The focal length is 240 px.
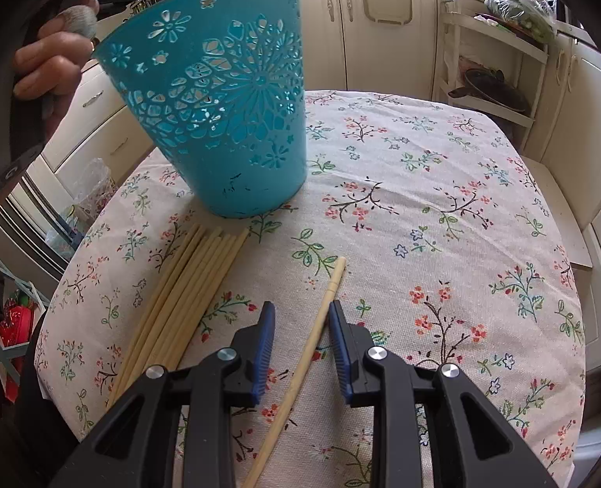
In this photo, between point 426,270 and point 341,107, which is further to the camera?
point 341,107

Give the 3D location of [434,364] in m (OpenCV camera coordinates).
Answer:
(0.069, 0.061, 0.098)

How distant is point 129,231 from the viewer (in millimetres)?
193

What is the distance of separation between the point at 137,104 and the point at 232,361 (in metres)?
0.132

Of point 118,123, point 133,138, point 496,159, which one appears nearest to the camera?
point 496,159

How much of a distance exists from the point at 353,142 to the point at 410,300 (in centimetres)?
16.5

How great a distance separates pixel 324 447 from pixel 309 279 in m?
0.095

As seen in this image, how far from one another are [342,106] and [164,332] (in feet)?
1.026

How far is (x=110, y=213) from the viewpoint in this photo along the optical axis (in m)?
0.217

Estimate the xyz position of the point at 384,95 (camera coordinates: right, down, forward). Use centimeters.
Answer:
(12.3, -21.8, 28.8)

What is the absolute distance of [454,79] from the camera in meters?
0.561

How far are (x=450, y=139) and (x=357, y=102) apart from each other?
5.33 inches

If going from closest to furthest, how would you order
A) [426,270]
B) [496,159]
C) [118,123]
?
[426,270] → [496,159] → [118,123]

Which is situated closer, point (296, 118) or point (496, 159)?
point (296, 118)

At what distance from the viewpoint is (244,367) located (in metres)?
0.073

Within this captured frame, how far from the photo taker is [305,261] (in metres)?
0.149

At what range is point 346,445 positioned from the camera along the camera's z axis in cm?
8.2

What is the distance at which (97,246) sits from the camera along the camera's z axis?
0.618ft

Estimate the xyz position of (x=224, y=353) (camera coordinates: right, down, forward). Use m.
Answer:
(-0.027, 0.039, 0.076)

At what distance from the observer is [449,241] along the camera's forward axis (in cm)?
14.1

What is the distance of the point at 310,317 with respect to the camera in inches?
4.98

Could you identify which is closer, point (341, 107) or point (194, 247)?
point (194, 247)

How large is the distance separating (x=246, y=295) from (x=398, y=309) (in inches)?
3.49
